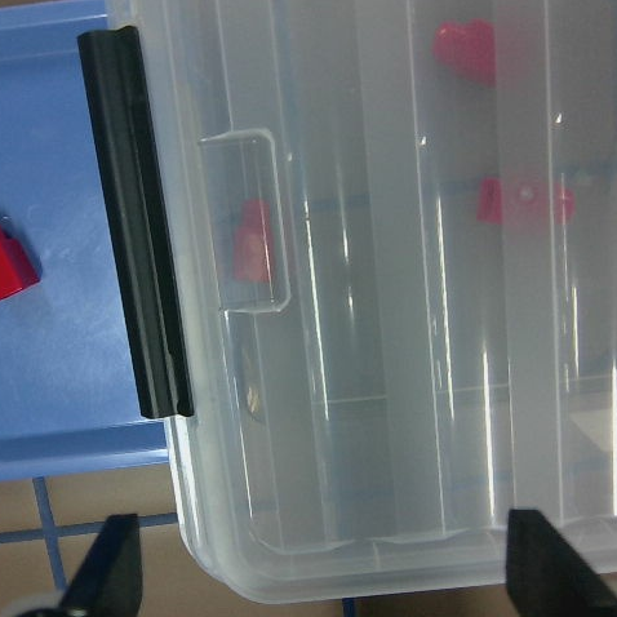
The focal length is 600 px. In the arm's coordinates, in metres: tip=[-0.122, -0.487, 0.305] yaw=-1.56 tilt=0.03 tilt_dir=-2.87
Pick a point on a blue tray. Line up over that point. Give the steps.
Blue tray: at (13, 387)
Spot straight below the gripper: (289, 329)
Gap right in the picture ~ -0.215 m
Gap up in the picture ~ -0.042 m
Picture right, in the arm's axes = (cos(yaw), sin(yaw)) = (cos(-1.56), sin(-1.56)) = (0.011, -1.000)
Picture up, in the arm's axes = (-sin(yaw), cos(yaw)) = (1.000, 0.011)
Move = gap right * picture right + gap up * picture up = -0.215 * (0.011, -1.000) + (-0.042) * (1.000, 0.011) = (-0.044, 0.215) m
Goal = tip + move = (-0.122, -0.487) + (-0.044, 0.215) = (-0.166, -0.272) m
Distance to move = sqrt((-0.044)**2 + 0.215**2) = 0.219 m
Lined up before the move (within 0.02 m)? 0.219 >= 0.02, so no
